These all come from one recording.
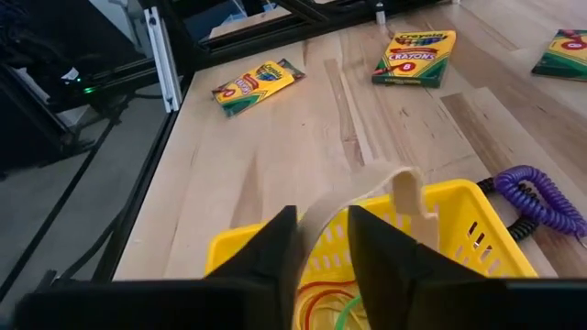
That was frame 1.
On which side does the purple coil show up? right
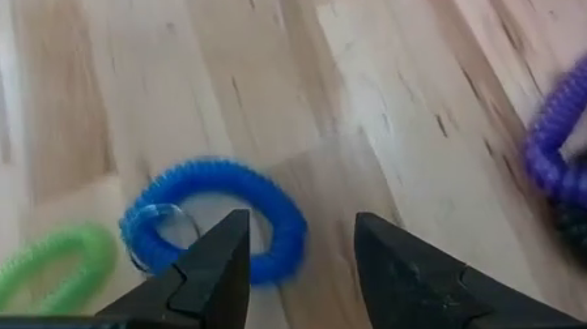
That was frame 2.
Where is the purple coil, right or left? right
